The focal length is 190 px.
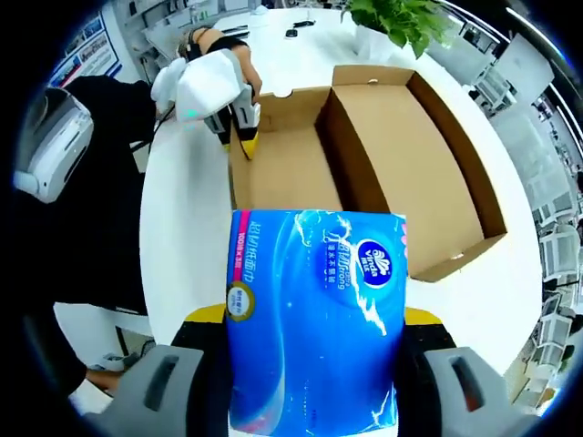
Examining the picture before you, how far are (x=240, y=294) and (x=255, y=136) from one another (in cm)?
25.1

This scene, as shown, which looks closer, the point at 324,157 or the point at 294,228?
the point at 294,228

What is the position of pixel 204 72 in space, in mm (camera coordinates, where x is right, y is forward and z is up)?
(-93, 120, 140)

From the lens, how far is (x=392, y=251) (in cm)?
7.4

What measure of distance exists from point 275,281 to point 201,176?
30.0cm

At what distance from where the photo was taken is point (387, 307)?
2.75 inches

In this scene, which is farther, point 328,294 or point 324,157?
point 324,157

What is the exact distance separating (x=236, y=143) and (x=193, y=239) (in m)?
0.161

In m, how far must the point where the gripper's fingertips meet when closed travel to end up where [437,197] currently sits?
0.189

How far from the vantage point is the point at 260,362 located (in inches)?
2.49

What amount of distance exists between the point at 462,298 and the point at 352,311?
1.170 ft

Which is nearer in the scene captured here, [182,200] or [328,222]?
[328,222]

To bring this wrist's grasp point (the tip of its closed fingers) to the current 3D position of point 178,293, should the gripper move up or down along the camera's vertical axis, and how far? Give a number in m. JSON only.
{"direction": "down", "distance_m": 0.057}

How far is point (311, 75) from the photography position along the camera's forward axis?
391 millimetres

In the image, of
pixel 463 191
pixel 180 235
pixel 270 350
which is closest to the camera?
pixel 270 350

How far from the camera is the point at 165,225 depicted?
269 millimetres

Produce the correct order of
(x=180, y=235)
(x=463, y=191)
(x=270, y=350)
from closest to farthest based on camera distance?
(x=270, y=350) → (x=463, y=191) → (x=180, y=235)

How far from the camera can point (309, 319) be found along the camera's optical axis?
68 mm

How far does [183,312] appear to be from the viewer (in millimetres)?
233

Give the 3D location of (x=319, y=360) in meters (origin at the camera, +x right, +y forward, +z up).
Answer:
(0.006, 0.063, -0.056)

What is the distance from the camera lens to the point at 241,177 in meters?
0.243

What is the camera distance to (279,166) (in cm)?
30.4

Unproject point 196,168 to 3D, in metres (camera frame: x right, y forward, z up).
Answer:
(-0.196, 0.301, 0.096)

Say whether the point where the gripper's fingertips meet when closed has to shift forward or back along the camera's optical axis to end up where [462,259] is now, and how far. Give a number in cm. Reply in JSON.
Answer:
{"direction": "forward", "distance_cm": 3.1}

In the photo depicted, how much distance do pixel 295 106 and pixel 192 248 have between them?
0.280 meters

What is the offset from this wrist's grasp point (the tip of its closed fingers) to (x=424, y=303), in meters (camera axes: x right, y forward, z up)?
(0.186, 0.126, -0.080)

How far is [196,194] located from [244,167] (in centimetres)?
10.1
